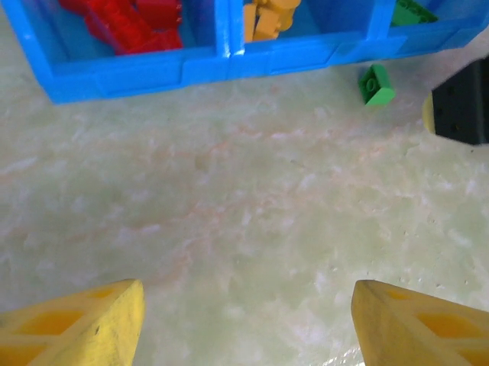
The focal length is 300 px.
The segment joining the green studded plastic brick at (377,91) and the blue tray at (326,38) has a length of 8.6 centimeters.
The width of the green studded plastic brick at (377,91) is 3.3 centimeters.
